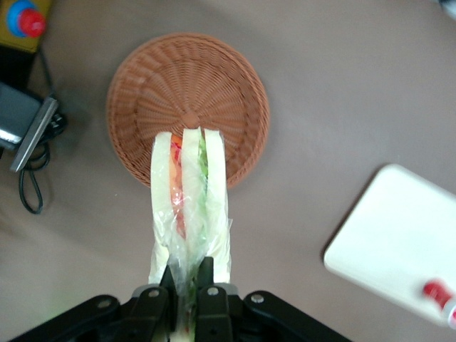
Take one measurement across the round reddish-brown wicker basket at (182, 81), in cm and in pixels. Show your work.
Real size ≈ 29.0 cm
Edges: (107, 108), (268, 111)
Size in the image = √((268 − 107)² + (111 − 108)²) = 161 px
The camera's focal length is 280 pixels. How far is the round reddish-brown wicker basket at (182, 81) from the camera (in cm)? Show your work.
Depth = focal length × real size / size in the image = 280 × 29.0 / 161 = 50.4 cm
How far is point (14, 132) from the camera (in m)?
0.50
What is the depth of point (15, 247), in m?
0.62
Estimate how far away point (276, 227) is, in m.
0.61
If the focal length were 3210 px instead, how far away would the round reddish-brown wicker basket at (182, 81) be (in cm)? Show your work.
Depth = focal length × real size / size in the image = 3210 × 29.0 / 161 = 578.2 cm
